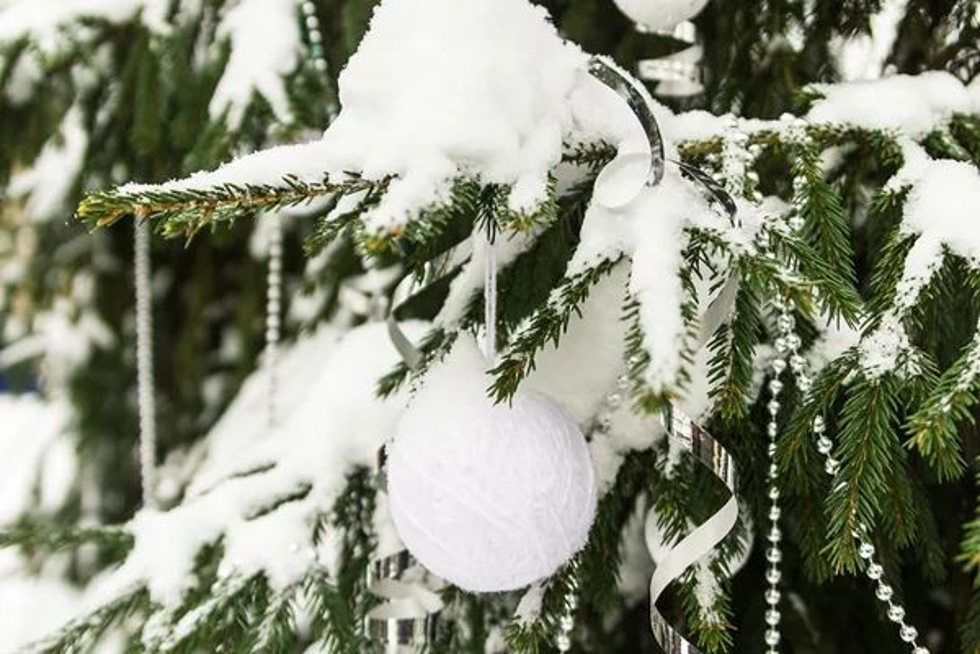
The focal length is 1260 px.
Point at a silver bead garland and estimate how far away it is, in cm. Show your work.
Position in the image: (771, 478)
Opposite edges: (771, 651), (784, 304)
Span in pixels = √((784 − 771)² + (651 − 304)²) = 347 px
True span ≈ 13.7 cm
Depth = focal length × true span / span in pixels = 1260 × 13.7 / 347 = 49.7 cm
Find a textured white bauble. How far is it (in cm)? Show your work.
Position in the image: (489, 481)
Opposite edges: (433, 370), (538, 579)
Span in pixels = √((538 − 433)² + (579 − 370)²) = 234 px
True span ≈ 8.9 cm
Depth = focal length × true span / span in pixels = 1260 × 8.9 / 234 = 47.9 cm
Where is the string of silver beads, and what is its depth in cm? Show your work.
Position in the image: (273, 314)
Opposite edges: (271, 429), (276, 215)
Span in pixels = √((276 − 271)² + (429 − 215)²) = 214 px
True span ≈ 12.3 cm
Depth = focal length × true span / span in pixels = 1260 × 12.3 / 214 = 72.4 cm
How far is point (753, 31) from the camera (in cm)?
67.2
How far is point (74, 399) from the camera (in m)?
0.983
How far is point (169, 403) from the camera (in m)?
1.004
